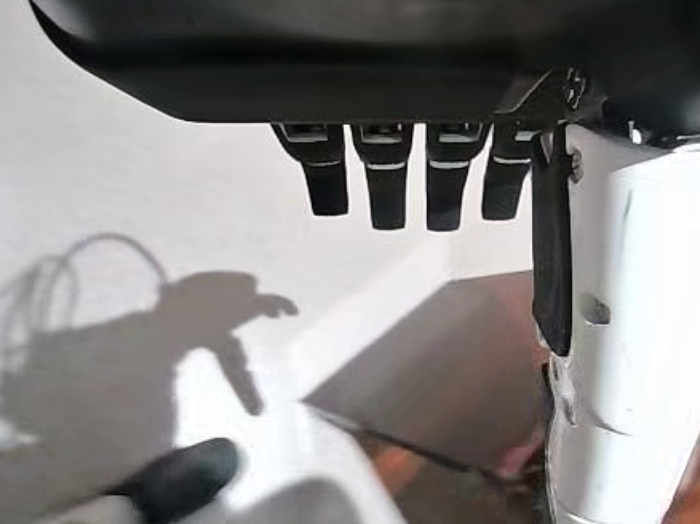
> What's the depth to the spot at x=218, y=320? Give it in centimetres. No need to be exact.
57
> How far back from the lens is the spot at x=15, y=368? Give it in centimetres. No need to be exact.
51
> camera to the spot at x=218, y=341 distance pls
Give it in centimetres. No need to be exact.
57
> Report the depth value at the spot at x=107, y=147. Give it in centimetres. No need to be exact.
57
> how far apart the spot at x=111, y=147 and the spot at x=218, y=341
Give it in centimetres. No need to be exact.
23
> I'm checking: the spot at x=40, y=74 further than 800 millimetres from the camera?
nope
